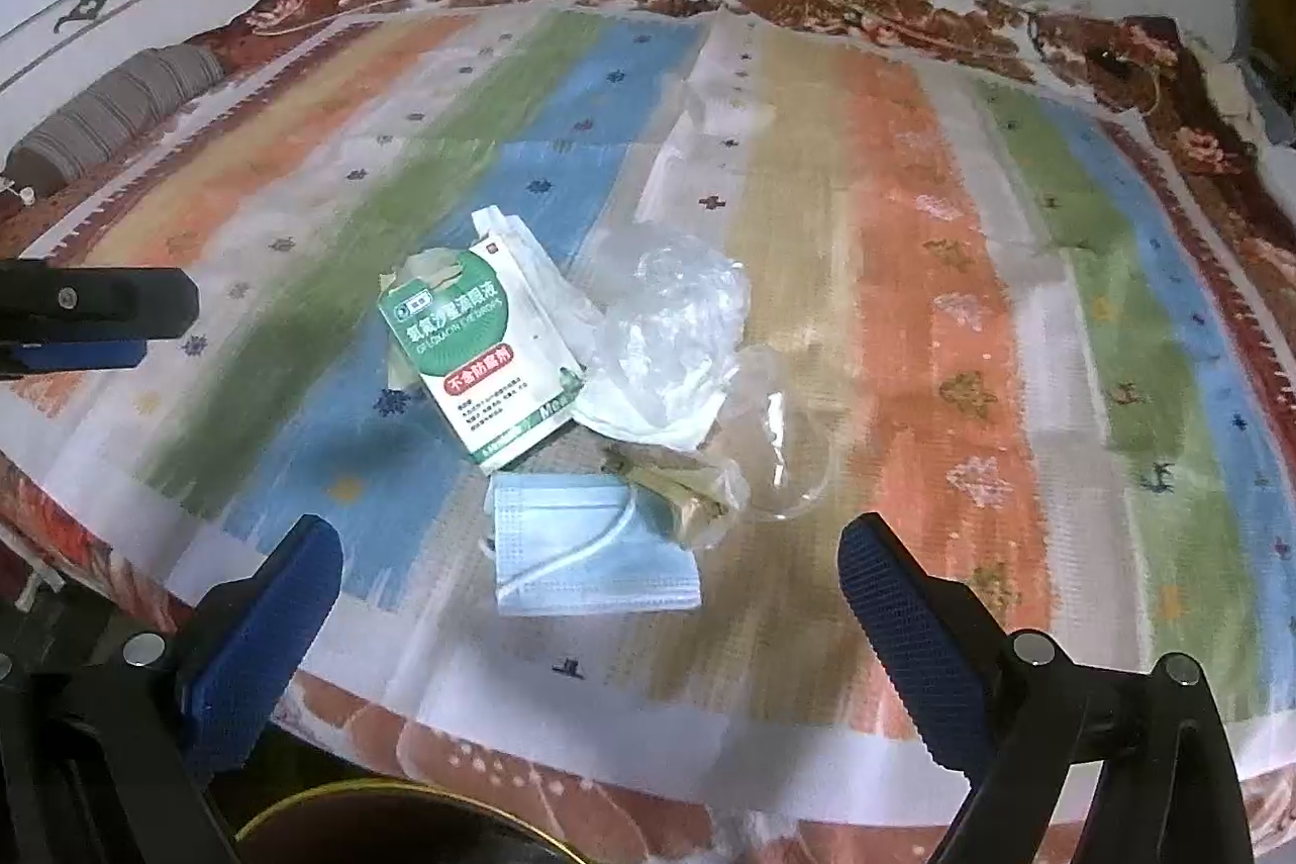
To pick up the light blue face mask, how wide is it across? 78 mm
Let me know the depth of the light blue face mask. 262 mm
